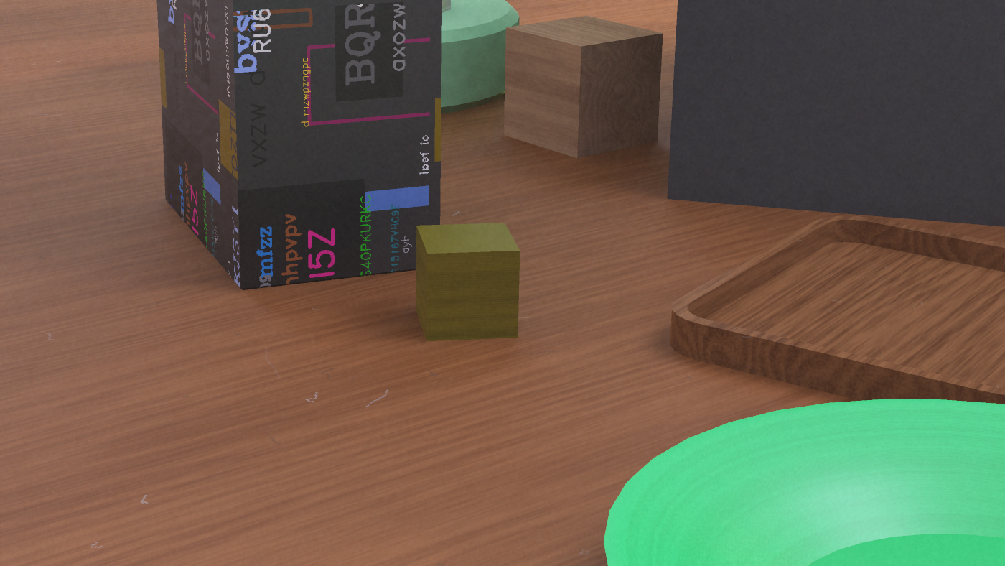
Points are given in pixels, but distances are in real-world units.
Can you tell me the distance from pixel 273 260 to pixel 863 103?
213mm

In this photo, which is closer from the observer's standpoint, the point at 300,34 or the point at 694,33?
the point at 300,34

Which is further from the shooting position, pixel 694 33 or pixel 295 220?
pixel 694 33

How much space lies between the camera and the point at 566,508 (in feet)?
1.337

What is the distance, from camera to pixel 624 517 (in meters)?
0.357

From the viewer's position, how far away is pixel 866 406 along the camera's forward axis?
413 millimetres

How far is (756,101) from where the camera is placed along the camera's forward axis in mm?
623

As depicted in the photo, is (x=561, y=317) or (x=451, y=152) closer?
(x=561, y=317)

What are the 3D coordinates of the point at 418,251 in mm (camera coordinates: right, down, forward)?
(-24, -9, 515)

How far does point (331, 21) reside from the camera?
52.5cm

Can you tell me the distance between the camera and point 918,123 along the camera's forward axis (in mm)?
613

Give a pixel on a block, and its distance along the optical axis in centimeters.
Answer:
(467, 281), 50.0 centimeters

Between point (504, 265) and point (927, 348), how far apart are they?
11.9 centimetres

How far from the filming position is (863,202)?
2.054 feet

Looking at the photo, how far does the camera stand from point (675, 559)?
35.4 centimetres

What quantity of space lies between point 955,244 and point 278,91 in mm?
218

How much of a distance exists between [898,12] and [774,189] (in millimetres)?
74

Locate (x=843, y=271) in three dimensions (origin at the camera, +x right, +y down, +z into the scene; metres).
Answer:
(0.106, -0.004, 0.560)
